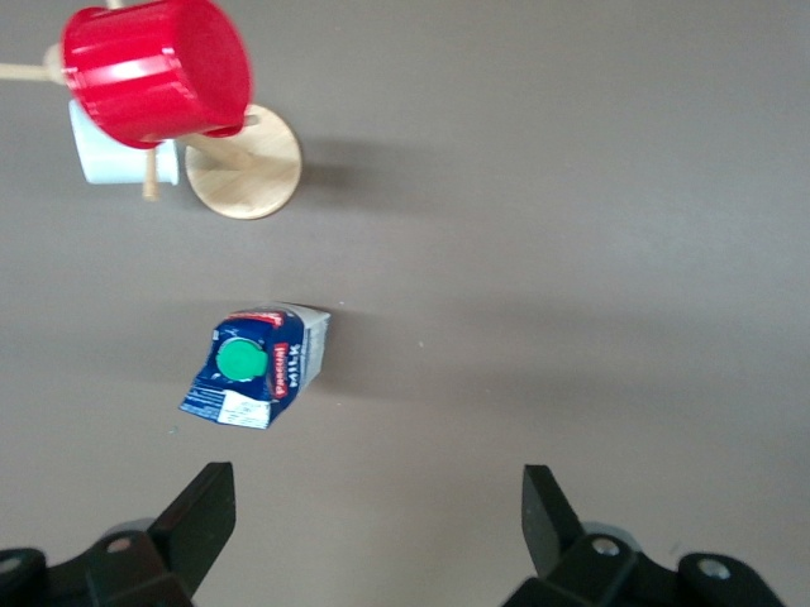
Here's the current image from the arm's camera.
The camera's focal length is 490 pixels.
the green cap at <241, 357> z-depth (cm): 37
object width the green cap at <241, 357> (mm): 37
